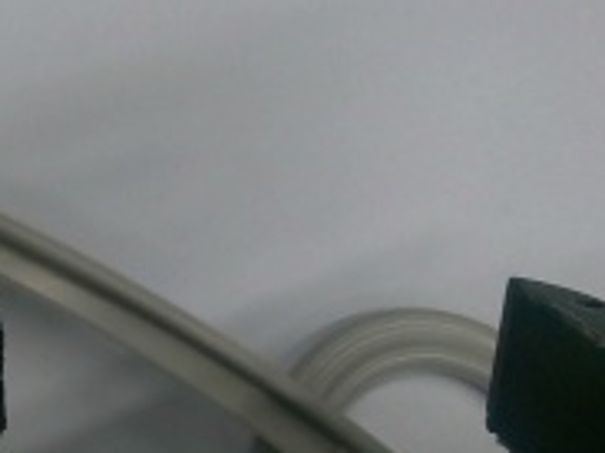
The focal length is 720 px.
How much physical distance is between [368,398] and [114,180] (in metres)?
0.07

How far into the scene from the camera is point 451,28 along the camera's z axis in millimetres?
187

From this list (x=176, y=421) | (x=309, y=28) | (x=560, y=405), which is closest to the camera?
(x=560, y=405)

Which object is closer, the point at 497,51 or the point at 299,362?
the point at 299,362

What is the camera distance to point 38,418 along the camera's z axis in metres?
0.12

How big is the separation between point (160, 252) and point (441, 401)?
6.3 centimetres

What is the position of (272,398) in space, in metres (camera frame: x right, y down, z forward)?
(-0.006, 0.032, 0.132)

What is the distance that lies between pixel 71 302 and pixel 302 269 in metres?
0.05

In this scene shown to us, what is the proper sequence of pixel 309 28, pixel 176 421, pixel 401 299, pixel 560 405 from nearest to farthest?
pixel 560 405
pixel 176 421
pixel 401 299
pixel 309 28

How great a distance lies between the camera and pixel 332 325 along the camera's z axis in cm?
14.6

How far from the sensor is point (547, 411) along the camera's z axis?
0.09 metres

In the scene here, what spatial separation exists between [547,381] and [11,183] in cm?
10.3

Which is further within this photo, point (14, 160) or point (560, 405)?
point (14, 160)

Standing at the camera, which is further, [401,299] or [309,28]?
[309,28]

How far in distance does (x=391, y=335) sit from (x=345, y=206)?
3.0 centimetres

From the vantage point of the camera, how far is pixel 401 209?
0.530ft

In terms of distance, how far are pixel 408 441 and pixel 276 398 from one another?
0.03 metres

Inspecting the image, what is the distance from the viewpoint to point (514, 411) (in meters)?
0.10

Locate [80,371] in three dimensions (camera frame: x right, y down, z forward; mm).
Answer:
(-41, 27, 127)

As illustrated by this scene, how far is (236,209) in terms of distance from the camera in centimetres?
15.0

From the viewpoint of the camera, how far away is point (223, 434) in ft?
0.43

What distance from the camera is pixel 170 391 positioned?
0.429 ft

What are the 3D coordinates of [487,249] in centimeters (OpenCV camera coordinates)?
(3.9, 0.5, 16.4)
